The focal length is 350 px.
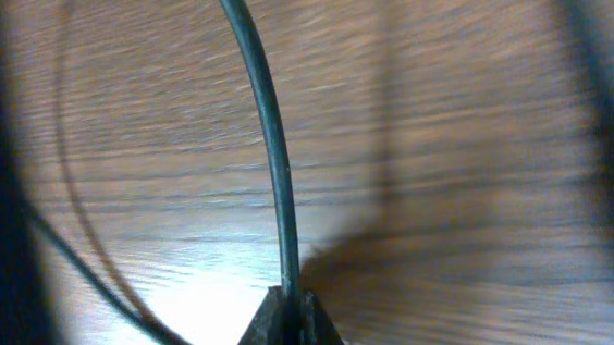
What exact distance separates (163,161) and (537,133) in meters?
0.10

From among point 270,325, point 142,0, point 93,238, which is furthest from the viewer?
point 93,238

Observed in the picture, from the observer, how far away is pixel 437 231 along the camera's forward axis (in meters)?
0.08

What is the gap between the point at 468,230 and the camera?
0.258ft

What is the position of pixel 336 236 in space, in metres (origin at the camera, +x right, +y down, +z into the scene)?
(0.008, 0.017, 0.091)

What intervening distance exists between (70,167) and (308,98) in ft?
0.34

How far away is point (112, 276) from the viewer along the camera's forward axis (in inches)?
5.11

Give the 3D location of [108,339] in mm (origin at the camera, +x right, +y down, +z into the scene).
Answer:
(-78, 66, 135)

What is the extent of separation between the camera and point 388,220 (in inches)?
3.37

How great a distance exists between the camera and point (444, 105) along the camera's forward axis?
7.8 cm

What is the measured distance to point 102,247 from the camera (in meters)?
0.13

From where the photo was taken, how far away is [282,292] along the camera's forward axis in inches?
3.45

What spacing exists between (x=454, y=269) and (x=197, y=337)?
0.09 metres

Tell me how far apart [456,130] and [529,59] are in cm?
1.9

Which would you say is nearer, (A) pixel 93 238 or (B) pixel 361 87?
(B) pixel 361 87

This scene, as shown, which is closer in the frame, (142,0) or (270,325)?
(270,325)

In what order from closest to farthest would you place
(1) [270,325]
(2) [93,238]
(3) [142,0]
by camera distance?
(1) [270,325] < (3) [142,0] < (2) [93,238]

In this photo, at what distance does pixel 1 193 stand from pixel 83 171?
0.06 m

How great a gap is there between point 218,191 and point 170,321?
53 millimetres

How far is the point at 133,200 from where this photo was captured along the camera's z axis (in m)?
0.12

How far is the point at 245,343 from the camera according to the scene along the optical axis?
0.206 ft

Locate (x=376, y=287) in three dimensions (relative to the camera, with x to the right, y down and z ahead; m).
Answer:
(0.017, 0.029, 0.089)

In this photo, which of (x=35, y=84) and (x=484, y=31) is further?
(x=35, y=84)
